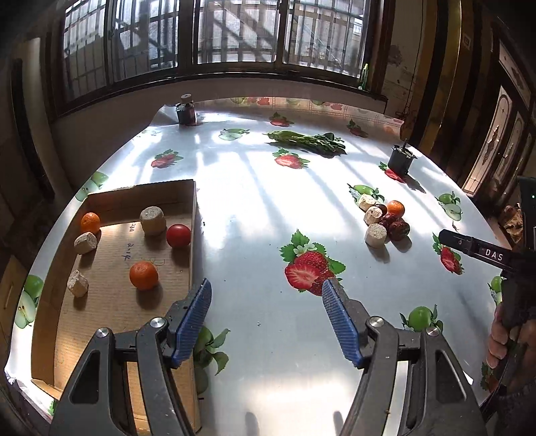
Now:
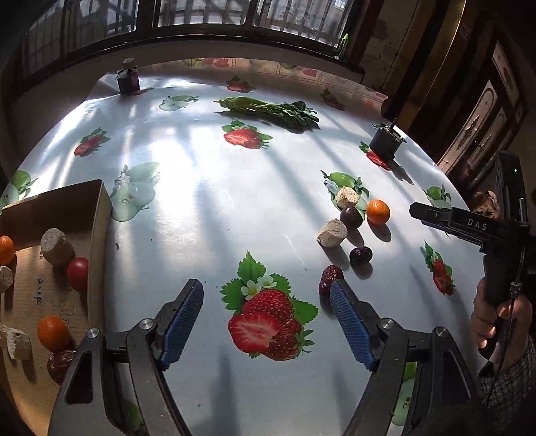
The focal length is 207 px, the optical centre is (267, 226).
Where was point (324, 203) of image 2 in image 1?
[349, 204]
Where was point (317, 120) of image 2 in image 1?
[344, 147]
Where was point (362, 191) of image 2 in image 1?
[379, 197]
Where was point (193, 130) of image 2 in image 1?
[250, 155]
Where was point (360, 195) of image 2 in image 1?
[377, 200]
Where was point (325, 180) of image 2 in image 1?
[350, 189]
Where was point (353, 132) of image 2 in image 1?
[374, 155]
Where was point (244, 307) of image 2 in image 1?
[295, 260]
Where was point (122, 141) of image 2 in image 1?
[194, 160]
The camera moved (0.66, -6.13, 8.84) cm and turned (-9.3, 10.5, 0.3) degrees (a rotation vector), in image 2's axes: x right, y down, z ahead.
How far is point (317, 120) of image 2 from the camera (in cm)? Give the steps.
Same point in image 1: (344, 147)
Lens distortion: too large to triangulate
Estimated depth: about 35.7 cm
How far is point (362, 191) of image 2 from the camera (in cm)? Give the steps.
Same point in image 1: (379, 197)
Lens distortion: too large to triangulate
Estimated depth: about 27.0 cm
